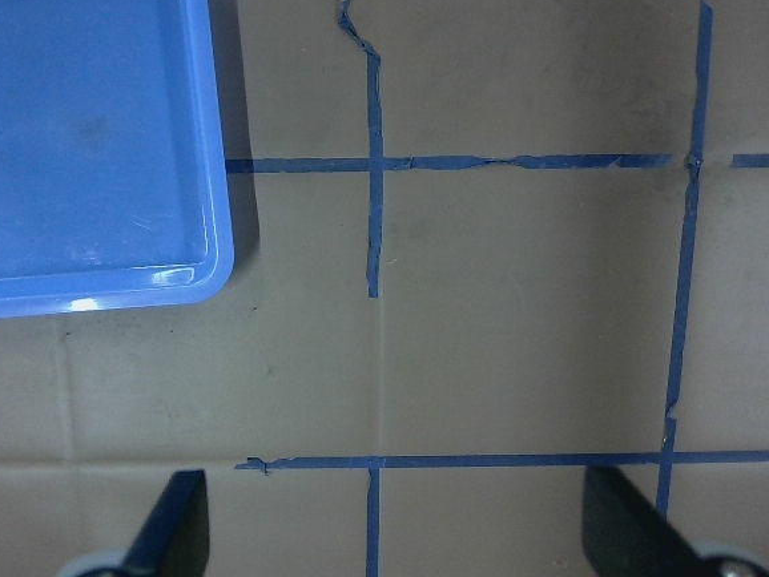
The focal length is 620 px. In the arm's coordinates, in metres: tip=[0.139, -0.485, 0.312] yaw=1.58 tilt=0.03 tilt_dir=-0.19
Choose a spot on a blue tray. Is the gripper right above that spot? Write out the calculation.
Blue tray: at (72, 194)
Spot straight below the gripper: (365, 284)
Error right in the image ≈ -0.219 m
Error up in the image ≈ 0.072 m
Image right, in the arm's axes = (cos(yaw), sin(yaw)) = (cos(1.58), sin(1.58)) = (-0.009, 1.000)
Image up, in the arm's axes = (-sin(yaw), cos(yaw)) = (-1.000, -0.009)
Move = error right × image right + error up × image up = -0.219 × (-0.009, 1.000) + 0.072 × (-1.000, -0.009) = (-0.070, -0.220) m
Target = tip + move = (0.139, -0.485) + (-0.070, -0.220) = (0.069, -0.705) m
Length of the move = √((-0.070)² + (-0.220)²) = 0.231 m
Lined up (within 0.02 m)? 0.231 ≥ 0.02, so no
